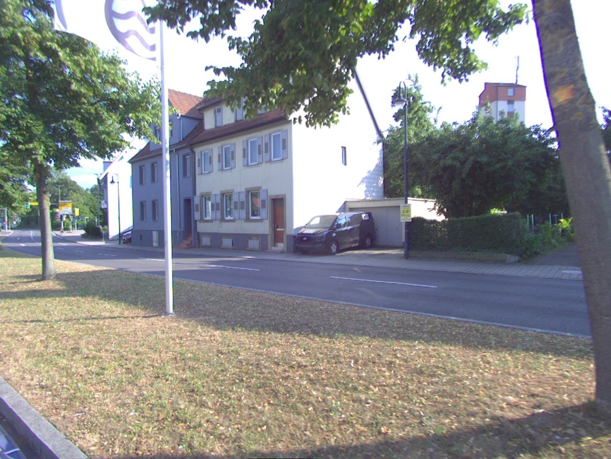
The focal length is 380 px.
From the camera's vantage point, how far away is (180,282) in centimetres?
906

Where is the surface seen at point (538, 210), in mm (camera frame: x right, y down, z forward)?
(20736, -1633, 35311)

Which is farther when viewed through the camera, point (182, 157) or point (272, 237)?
point (182, 157)

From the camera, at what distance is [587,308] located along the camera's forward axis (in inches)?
262

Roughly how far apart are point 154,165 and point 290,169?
15435 millimetres

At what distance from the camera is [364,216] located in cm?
2048

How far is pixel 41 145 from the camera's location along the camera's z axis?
8.48 metres

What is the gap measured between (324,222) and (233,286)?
37.1 feet

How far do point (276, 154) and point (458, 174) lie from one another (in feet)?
31.2

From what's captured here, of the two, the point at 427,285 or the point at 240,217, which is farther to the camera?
the point at 240,217

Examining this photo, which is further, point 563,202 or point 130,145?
point 563,202

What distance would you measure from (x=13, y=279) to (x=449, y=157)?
576 inches

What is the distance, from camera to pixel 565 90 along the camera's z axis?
8.28ft

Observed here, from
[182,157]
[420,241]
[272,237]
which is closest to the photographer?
[420,241]

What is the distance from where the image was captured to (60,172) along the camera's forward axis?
27.9ft

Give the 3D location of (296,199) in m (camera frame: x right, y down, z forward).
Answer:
(-0.51, -1.53, 19.79)

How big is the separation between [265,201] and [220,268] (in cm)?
735

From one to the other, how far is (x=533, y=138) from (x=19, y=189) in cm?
2237

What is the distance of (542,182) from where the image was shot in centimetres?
1649

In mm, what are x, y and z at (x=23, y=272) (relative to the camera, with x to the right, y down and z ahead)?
(-9463, 1408, 12224)

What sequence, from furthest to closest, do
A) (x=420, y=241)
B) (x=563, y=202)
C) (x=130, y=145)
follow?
(x=563, y=202)
(x=420, y=241)
(x=130, y=145)

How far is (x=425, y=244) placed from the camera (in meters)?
15.4

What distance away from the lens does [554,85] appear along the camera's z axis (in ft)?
8.47
